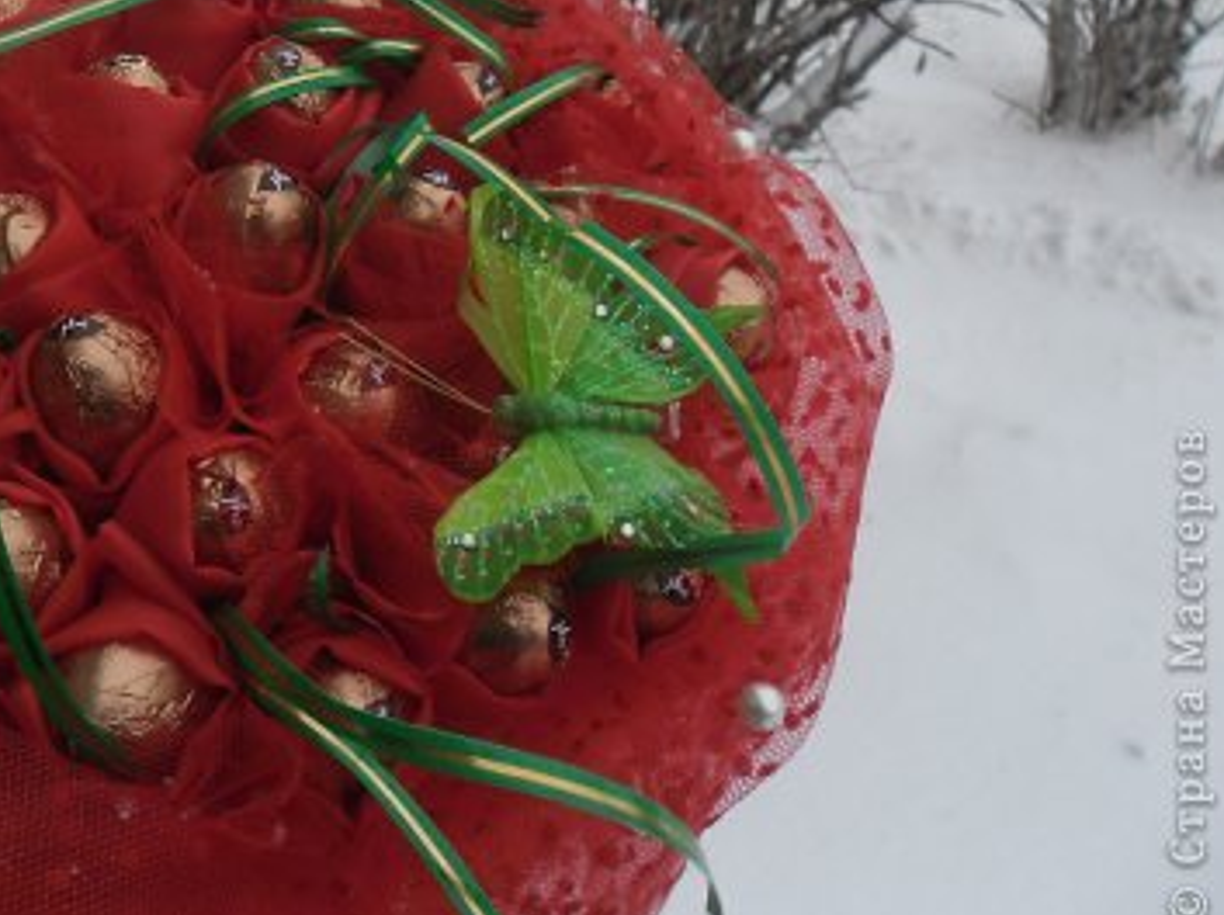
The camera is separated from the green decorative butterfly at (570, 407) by 0.37 metres.
